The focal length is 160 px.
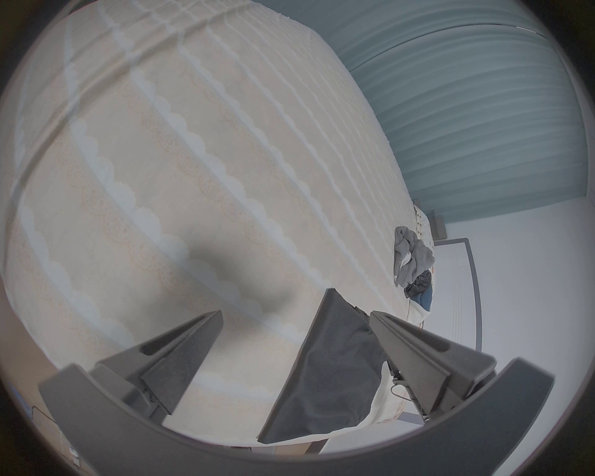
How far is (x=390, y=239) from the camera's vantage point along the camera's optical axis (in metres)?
0.468

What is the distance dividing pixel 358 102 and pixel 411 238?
64.2 cm

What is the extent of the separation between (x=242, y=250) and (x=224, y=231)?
0.077 ft

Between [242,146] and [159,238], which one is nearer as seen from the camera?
[159,238]

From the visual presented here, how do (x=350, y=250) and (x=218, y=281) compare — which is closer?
(x=218, y=281)

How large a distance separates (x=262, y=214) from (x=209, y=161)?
7.3 cm

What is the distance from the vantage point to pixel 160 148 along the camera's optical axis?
0.097 m

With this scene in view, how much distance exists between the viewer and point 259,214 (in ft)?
0.523

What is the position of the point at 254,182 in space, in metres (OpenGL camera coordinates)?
(-0.043, 0.059, -0.159)

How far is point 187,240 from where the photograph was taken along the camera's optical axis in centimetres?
11.1

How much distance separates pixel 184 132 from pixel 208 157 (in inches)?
1.37

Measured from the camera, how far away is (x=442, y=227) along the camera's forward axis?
127.7 cm

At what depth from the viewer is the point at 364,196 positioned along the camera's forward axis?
1.166 feet

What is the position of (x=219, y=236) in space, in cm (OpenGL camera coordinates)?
(-6.5, 0.2, -12.9)

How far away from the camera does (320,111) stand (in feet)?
0.930

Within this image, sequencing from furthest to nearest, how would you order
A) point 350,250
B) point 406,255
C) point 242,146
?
point 406,255 > point 350,250 > point 242,146

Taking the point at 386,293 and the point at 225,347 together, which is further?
the point at 386,293

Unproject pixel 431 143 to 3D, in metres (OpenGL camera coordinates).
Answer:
(1.101, 0.773, -0.938)

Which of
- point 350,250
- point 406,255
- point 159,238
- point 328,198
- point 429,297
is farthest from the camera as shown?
point 429,297

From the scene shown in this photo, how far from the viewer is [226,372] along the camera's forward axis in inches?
4.36

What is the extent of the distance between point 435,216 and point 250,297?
196.1 centimetres

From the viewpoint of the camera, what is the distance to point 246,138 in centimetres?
15.7

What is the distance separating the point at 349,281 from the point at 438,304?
1230mm
